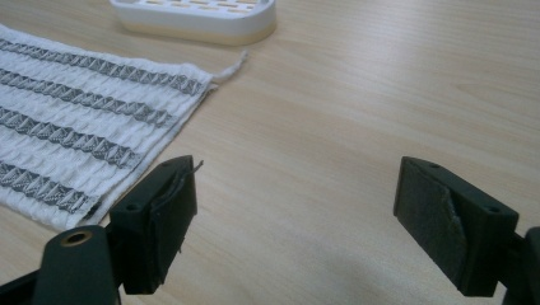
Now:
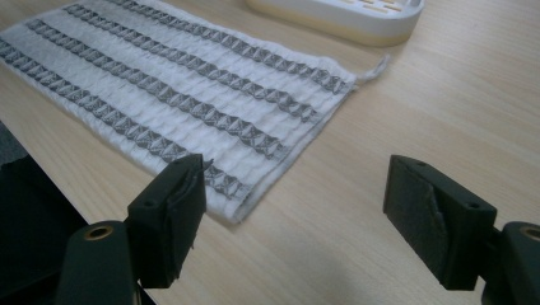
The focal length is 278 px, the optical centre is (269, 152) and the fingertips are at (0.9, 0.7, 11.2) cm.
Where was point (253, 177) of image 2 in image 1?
[102, 188]
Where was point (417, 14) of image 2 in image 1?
[268, 10]
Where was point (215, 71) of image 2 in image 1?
[81, 95]
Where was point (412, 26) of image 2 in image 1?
[271, 21]
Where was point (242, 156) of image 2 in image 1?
[94, 171]
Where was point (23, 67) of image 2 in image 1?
out of view
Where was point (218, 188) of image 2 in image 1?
[63, 205]
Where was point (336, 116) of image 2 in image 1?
[196, 116]
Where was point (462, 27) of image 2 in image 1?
[322, 15]
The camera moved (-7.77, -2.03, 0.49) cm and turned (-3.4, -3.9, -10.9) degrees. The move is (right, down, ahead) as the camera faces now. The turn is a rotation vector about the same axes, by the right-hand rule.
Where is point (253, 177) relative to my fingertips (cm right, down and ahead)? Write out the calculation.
In image 1: (102, 188)
Lens distortion: small
Corrected for the turn = (102, 188) rotated by (3.4, 3.9, 10.9) degrees = (125, 141)
Shift in x = 125 - 253 = -128 px
Pixels from centre = 125 - 269 = -144 px
Depth = (focal length × move right - pixels from centre × move ahead) / shift = (278 × (-7.77) - (-144) × 0.49) / (-128) = (-2160.06 - (-70.56)) / (-128) = -2089.5 / (-128) = 16.3 cm
Right of the camera = (x - centre x) × depth / focal length = (253 - 269) × 16.3 / 278 = -0.9 cm
Down from the camera = (y - centre y) × depth / focal length = (177 - 152) × 16.3 / 278 = 1.5 cm
From the fingertips = (right, down, depth) - fingertips = (-0.9, 1.5, 16.3) - (0.9, 0.7, 11.2) = (-1.8, 0.8, 5.1) cm
Between the fingers? no
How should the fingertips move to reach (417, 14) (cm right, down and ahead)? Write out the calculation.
In image 1: (268, 10)
Lens distortion: small
Corrected for the turn = (268, 10) rotated by (3.4, 3.9, 10.9) degrees = (317, -8)
Shift in x = 317 - 417 = -100 px
Pixels from centre = 317 - 269 = 48 px
Depth = (focal length × move right - pixels from centre × move ahead) / shift = (278 × (-7.77) - 48 × 0.49) / (-100) = (-2160.06 - 23.52) / (-100) = -2183.58 / (-100) = 21.8 cm
Right of the camera ≈ 11.7 cm
Down from the camera ≈ -11.0 cm
From the fingertips = (right, down, depth) - fingertips = (11.7, -11.0, 21.8) - (0.9, 0.7, 11.2) = (10.8, -11.7, 10.6) cm
Between the fingers? no
